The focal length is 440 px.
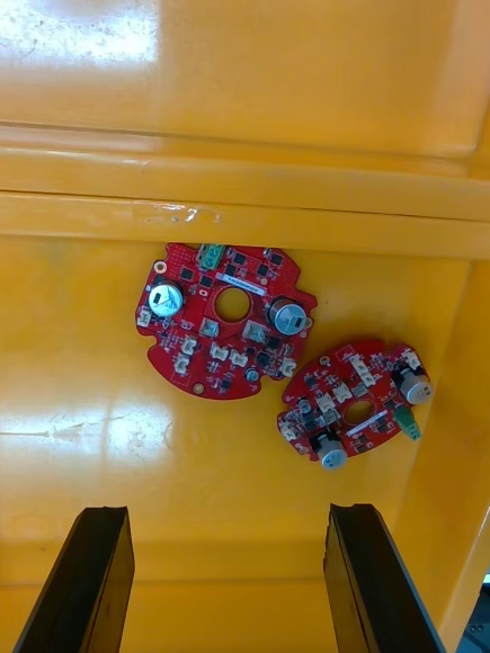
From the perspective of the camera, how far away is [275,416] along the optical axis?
10.68 inches

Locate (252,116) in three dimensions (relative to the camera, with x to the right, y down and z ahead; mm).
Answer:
(4, -98, 202)

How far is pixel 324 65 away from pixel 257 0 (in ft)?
0.131

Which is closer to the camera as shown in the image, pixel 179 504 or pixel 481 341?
pixel 481 341

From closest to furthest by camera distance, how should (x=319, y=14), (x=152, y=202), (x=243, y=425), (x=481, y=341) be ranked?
(x=152, y=202) → (x=319, y=14) → (x=481, y=341) → (x=243, y=425)

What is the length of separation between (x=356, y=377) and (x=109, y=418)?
0.474 ft

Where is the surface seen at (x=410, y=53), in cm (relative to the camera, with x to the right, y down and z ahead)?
(7.6, -12.5, 19.8)

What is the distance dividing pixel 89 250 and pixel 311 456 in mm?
179

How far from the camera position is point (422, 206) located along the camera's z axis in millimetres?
165

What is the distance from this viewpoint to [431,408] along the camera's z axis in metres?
0.281

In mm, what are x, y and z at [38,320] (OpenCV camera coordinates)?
(-109, -3, 230)

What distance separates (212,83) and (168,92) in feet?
0.066

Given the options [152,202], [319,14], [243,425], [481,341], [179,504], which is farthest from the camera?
[179,504]

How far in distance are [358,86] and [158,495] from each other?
0.859ft

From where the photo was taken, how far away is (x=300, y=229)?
164 millimetres

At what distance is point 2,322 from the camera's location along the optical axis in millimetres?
229

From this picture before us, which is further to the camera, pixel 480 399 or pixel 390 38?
pixel 480 399

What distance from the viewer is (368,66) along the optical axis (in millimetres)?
198

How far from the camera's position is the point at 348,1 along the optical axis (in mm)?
187

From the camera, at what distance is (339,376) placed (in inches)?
9.87

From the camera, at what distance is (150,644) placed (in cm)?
28.5

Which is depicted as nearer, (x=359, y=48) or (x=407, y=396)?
(x=359, y=48)

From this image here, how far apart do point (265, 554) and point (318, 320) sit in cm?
18.4
